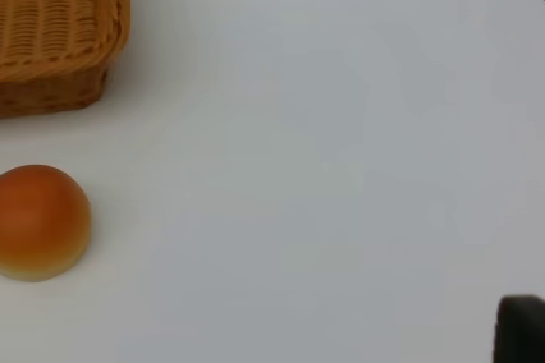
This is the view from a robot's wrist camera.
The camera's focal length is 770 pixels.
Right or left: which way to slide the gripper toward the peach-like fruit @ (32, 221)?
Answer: From what I can see, left.
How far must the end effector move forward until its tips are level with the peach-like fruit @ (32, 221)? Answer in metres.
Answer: Still 0.276 metres.
